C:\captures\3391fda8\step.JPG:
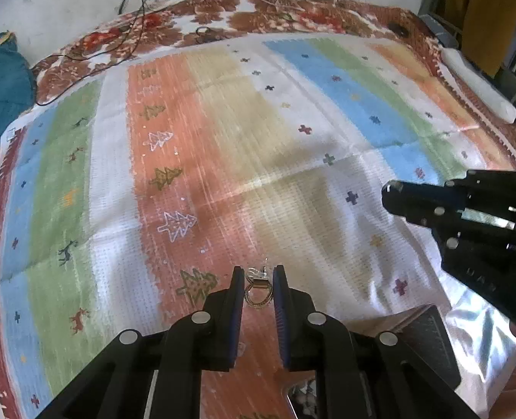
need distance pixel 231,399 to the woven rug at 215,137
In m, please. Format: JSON {"estimate_m": 0.30}
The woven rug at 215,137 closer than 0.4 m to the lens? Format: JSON {"estimate": true}
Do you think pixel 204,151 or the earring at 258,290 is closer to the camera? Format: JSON {"estimate": "earring at 258,290"}
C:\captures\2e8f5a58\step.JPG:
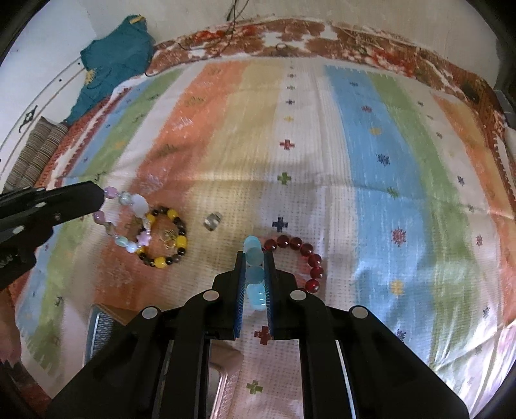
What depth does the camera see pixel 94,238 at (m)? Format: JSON {"estimate_m": 0.23}
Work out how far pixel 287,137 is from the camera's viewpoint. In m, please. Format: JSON {"estimate_m": 0.27}
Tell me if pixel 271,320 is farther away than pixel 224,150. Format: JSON {"estimate": false}
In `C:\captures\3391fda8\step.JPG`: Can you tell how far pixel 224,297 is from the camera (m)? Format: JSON {"estimate_m": 0.09}
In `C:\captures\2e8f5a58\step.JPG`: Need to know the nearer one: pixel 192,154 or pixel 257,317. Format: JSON {"estimate": "pixel 257,317"}
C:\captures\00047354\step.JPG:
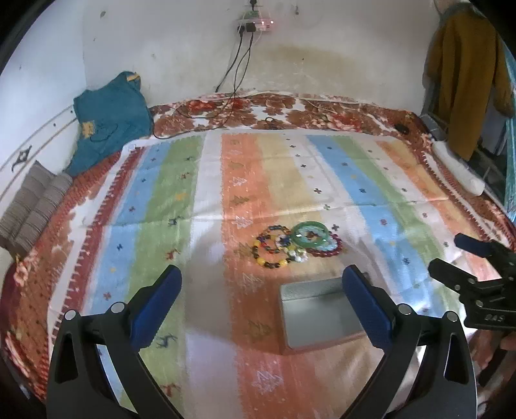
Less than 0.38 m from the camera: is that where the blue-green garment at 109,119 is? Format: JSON {"estimate": false}
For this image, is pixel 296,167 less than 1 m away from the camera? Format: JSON {"estimate": true}
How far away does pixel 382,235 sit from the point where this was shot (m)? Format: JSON {"estimate_m": 0.39}
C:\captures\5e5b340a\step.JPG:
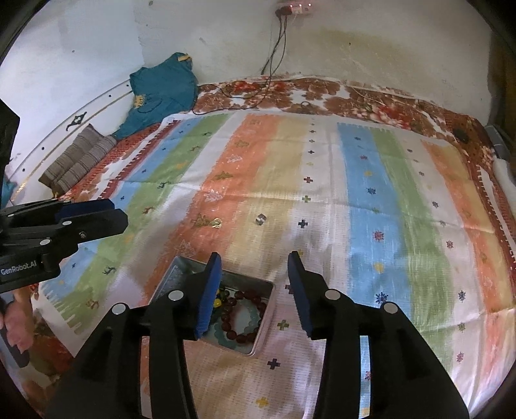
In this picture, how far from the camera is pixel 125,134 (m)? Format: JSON {"estimate_m": 0.73}
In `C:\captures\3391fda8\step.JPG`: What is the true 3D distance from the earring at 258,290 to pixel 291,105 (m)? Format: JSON {"estimate_m": 0.30}
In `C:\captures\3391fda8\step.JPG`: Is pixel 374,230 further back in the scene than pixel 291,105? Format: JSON {"estimate": false}
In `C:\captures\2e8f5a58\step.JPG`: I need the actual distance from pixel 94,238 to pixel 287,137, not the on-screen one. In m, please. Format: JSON {"estimate_m": 0.33}
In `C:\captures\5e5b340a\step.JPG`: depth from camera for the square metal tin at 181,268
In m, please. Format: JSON {"estimate_m": 0.26}
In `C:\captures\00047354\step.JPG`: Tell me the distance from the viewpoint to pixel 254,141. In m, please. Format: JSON {"estimate_m": 0.65}
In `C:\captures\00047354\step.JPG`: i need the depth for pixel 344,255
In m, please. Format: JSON {"estimate_m": 0.36}
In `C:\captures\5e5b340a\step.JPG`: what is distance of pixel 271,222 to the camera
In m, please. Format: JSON {"estimate_m": 0.35}
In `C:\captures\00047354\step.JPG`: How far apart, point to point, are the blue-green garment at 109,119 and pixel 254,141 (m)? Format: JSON {"estimate_m": 0.67}
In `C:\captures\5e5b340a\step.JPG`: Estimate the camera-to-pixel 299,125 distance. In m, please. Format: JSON {"estimate_m": 0.59}
